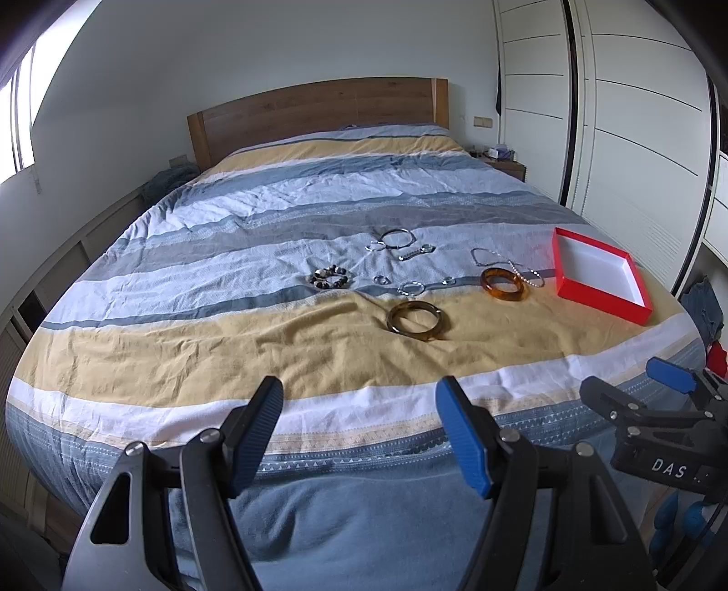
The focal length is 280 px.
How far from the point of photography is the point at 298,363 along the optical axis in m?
0.321

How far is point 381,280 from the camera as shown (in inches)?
17.67

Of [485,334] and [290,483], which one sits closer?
[290,483]

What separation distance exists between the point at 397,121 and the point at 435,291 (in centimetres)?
175.6

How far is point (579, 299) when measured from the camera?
1.183ft

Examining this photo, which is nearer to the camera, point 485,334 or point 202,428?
point 202,428

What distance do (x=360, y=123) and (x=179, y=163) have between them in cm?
140.6

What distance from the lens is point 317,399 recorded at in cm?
28.4

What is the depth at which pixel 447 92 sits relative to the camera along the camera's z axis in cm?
148.1

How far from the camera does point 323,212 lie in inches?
27.25

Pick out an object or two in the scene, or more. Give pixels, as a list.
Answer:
- dark brown bangle (414,321)
- thin metal hoop (398,237)
- dark bead bracelet (330,277)

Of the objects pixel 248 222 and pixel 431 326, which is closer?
pixel 431 326

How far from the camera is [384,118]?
1608 mm

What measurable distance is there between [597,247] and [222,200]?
119.3cm

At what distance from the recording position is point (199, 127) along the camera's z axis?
4.765 ft

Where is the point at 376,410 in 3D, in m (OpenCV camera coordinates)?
(0.017, 0.104, 0.266)

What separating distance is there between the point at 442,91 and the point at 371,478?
7.108 feet

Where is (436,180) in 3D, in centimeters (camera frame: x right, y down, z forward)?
(26.6, -43.8, 88.3)
